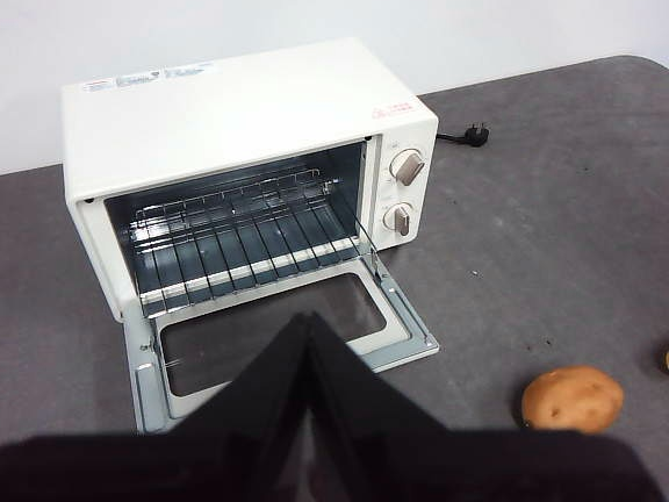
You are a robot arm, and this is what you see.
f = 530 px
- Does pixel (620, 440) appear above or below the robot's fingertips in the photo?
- Below.
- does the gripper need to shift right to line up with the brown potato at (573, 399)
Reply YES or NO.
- YES.
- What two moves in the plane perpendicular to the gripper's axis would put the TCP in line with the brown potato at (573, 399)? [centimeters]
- Right by 23.3cm, then down by 23.6cm.
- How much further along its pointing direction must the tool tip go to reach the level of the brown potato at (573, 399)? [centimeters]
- Around 27.7cm.
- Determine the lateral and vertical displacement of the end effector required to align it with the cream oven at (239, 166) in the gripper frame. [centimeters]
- Left by 6.2cm, then down by 4.9cm.
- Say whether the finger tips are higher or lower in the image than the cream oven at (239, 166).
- Lower.
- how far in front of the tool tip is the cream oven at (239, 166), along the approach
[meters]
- Around 0.368m.
